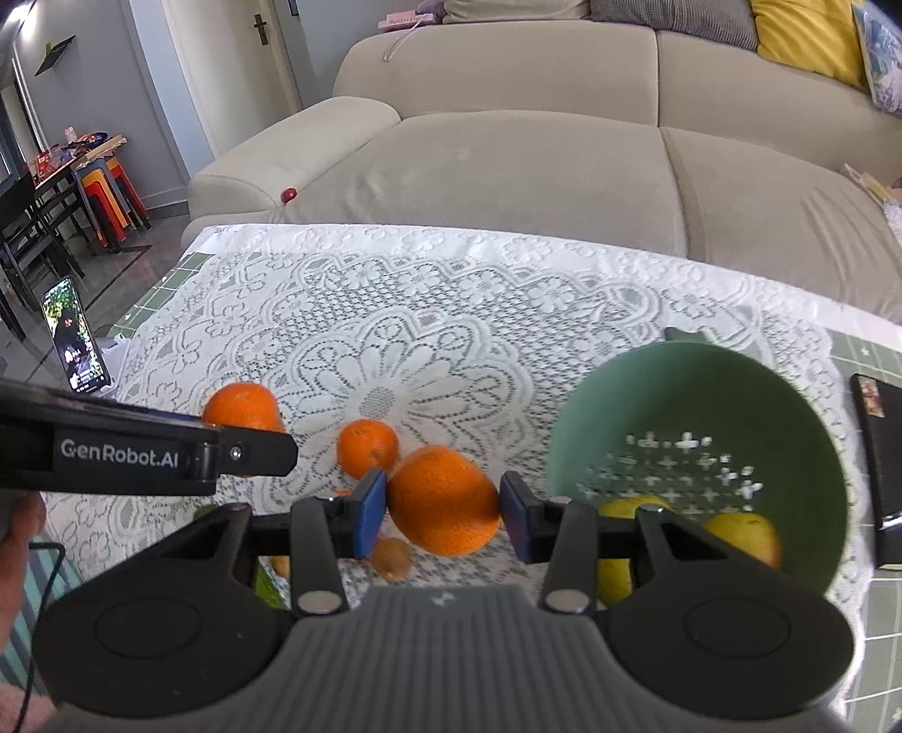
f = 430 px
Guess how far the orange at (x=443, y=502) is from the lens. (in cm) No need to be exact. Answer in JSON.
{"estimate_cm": 13}
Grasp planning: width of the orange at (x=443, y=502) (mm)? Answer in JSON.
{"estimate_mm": 40}
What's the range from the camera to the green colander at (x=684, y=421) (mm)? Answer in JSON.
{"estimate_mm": 281}
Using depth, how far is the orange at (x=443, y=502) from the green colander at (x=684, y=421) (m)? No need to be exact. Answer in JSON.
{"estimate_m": 0.23}
